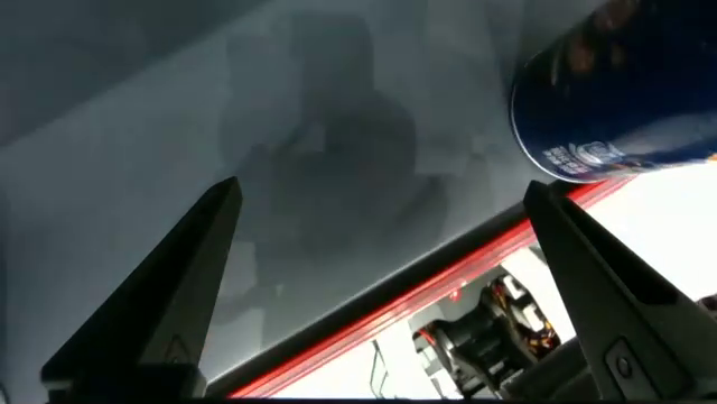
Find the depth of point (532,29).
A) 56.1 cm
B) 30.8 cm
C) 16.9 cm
C
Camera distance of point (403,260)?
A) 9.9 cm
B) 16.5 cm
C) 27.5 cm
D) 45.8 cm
B
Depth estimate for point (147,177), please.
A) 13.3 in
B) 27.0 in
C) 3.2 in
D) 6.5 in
D
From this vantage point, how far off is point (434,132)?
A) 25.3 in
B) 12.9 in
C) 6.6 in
C
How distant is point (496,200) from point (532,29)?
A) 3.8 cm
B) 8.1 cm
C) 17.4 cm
B
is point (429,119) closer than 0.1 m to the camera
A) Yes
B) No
B
